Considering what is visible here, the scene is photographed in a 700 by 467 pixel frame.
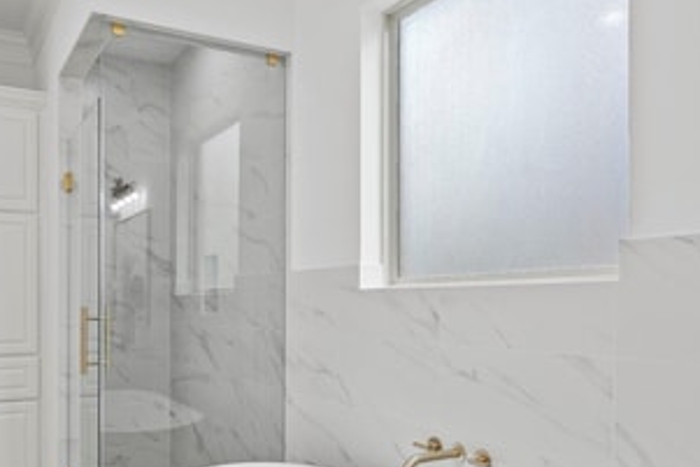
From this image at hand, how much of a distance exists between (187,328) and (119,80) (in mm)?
1095

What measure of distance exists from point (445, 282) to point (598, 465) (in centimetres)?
79

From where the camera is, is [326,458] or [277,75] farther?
[277,75]

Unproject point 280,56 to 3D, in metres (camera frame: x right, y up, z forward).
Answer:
(-0.33, 0.77, 2.94)

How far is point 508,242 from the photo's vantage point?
204 centimetres

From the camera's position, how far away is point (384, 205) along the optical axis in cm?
250

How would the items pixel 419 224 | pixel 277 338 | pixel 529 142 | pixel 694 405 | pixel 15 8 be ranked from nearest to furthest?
pixel 694 405 → pixel 529 142 → pixel 419 224 → pixel 277 338 → pixel 15 8

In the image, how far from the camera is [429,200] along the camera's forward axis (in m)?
2.35

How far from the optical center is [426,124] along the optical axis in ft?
7.90

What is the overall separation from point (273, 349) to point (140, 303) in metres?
0.62

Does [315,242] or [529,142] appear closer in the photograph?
[529,142]

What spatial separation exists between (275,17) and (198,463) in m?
1.98

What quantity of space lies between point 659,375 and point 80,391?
2200 millimetres

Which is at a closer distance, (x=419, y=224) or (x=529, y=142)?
(x=529, y=142)

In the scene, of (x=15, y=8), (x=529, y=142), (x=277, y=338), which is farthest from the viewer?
(x=15, y=8)

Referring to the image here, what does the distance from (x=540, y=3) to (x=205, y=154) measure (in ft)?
4.73

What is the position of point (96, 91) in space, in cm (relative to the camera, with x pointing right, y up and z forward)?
(-108, 60, 264)

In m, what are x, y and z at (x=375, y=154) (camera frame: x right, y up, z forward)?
(0.07, 0.29, 2.52)

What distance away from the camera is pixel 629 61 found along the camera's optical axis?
171cm

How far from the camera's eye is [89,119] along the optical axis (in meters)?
2.70

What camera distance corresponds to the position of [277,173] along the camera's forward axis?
289cm

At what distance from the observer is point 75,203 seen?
2799 mm

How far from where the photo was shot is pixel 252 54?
9.46ft
